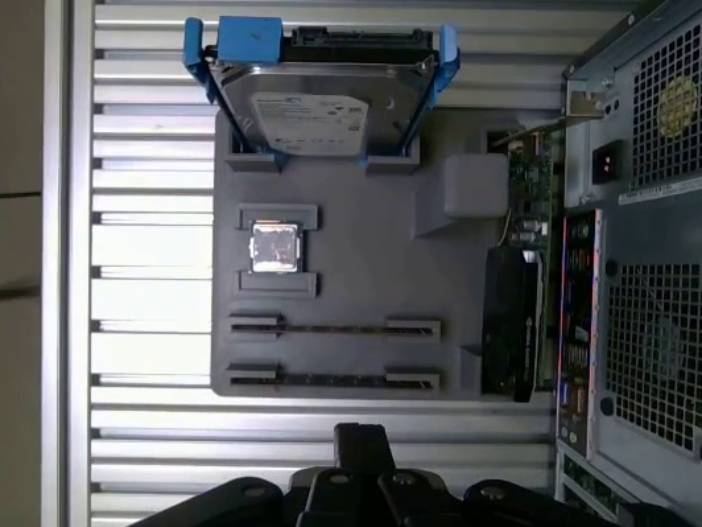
Less than 7 in from the camera: is that where pixel (527, 238) is? Reply YES or NO.
Answer: NO.
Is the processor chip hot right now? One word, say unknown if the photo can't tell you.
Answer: Unknown
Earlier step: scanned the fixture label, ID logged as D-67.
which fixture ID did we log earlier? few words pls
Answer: Fixture ID D-67
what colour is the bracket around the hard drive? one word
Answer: Blue
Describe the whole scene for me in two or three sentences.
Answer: A grey fixture plate holding computer parts sits on a ribbed metal surface, with an open computer case along the right side. The parts include a hard drive in a bracket, a processor chip, two thin strips in slots and a circuit board with a black cover. The black gripper shows at the bottom edge.
